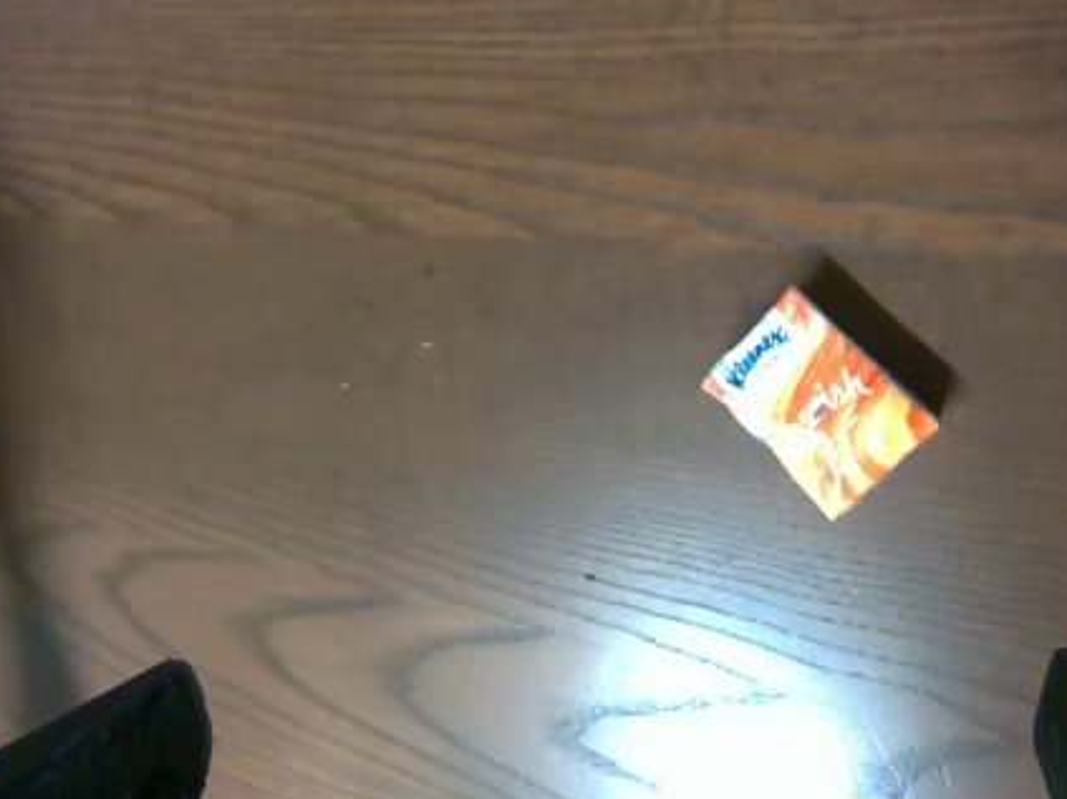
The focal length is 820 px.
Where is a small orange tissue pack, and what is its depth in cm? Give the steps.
Location: (803, 386)
Edges: (749, 334), (888, 473)
Span in pixels = sqrt((888 - 749)^2 + (473 - 334)^2) = 197 px
Real span: about 7.0 cm
Distance = focal length * real span / span in pixels = 820 * 7.0 / 197 = 29.1 cm
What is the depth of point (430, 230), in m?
0.387
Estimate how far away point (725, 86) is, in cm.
33.1
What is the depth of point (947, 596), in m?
0.313
